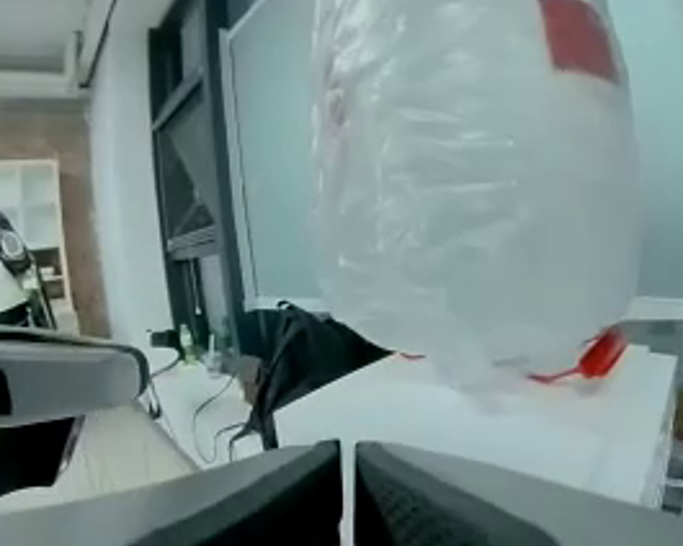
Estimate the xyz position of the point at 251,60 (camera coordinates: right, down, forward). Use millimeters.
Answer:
(-399, -931, 1546)

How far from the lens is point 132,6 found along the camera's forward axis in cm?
204.2

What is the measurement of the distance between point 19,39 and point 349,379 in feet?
12.249

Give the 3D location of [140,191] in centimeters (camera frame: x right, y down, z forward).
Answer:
(-131.2, -51.7, 233.7)

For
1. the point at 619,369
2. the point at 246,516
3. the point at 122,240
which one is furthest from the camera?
the point at 122,240

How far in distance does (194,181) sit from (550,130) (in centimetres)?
217.6

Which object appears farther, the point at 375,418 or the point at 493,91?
the point at 375,418

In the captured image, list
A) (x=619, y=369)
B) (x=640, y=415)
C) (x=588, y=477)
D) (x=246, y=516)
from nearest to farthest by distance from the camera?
1. (x=246, y=516)
2. (x=588, y=477)
3. (x=640, y=415)
4. (x=619, y=369)

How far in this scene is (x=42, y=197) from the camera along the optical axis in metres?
2.597

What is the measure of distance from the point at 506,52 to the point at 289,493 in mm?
251

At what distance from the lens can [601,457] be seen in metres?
0.211

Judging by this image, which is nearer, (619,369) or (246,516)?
(246,516)

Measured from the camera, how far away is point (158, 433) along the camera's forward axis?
6.826ft

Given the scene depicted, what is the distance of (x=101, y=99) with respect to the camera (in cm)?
245.0

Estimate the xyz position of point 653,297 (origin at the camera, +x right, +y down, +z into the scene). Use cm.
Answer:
(59.7, 5.5, 63.2)

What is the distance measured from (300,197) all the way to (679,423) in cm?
136.8

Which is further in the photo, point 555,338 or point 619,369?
point 619,369

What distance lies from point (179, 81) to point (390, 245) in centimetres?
271.3

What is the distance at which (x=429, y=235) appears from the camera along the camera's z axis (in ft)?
0.753

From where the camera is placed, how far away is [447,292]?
23.0cm

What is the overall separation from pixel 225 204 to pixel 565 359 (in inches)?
65.56

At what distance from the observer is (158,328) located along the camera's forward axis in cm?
239.5

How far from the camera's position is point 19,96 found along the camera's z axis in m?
2.499
